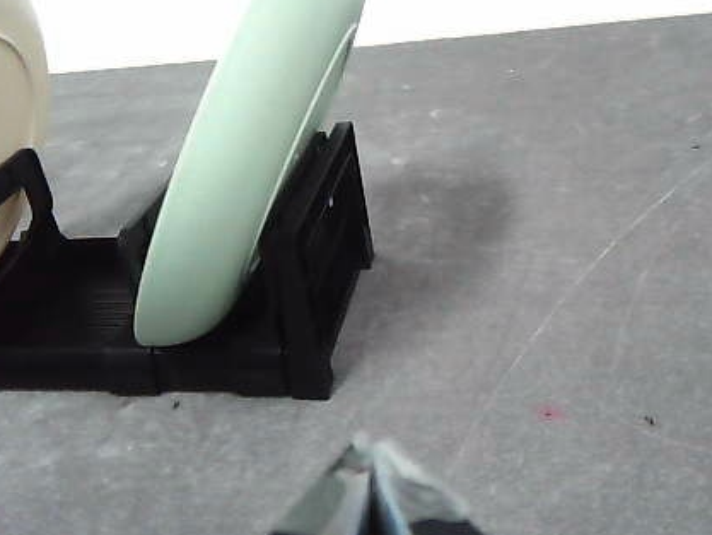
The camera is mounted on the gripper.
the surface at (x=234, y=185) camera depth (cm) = 24.6
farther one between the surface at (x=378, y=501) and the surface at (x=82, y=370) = surface at (x=82, y=370)
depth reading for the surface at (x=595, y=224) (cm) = 41.4
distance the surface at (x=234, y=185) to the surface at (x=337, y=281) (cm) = 12.7
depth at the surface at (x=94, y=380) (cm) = 35.2
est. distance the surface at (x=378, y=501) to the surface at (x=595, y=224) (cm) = 33.5
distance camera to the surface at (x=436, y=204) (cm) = 46.4
